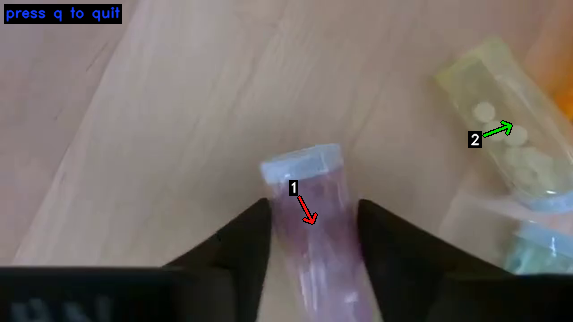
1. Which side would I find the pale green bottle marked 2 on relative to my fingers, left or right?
right
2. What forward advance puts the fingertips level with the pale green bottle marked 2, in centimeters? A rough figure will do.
1 cm
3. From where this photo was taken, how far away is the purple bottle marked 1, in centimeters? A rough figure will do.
10 cm
